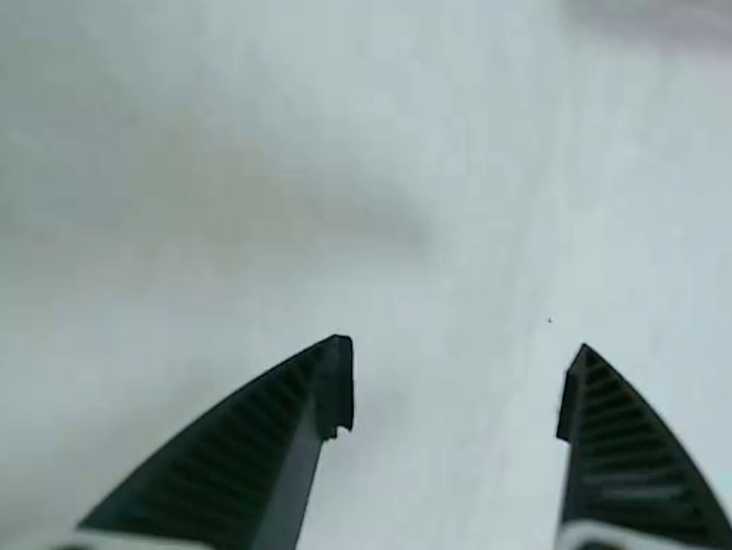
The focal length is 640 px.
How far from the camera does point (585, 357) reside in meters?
0.121

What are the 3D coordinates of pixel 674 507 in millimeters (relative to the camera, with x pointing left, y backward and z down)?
(-41, -84, 31)

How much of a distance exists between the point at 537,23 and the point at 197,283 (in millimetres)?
104

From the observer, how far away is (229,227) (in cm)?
15.7

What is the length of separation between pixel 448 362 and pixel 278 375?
6.2cm

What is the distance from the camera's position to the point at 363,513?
172 mm

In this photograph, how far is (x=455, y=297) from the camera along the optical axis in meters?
0.164

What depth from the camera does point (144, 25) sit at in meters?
0.148

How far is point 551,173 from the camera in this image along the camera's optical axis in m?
0.160

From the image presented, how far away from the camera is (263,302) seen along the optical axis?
16.0cm

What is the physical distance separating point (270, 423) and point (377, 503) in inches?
3.09

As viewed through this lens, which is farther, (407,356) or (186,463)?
(407,356)

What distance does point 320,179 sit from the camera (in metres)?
0.156

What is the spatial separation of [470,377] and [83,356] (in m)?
0.096

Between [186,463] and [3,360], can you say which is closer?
[186,463]

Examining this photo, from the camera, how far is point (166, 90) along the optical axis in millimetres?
150

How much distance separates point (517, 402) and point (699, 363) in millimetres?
51

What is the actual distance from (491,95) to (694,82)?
5.2cm

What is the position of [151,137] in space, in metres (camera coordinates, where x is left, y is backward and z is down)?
(0.050, -0.152, -0.032)

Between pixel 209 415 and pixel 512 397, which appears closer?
pixel 209 415

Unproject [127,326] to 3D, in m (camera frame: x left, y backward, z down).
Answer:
(0.058, -0.159, 0.012)
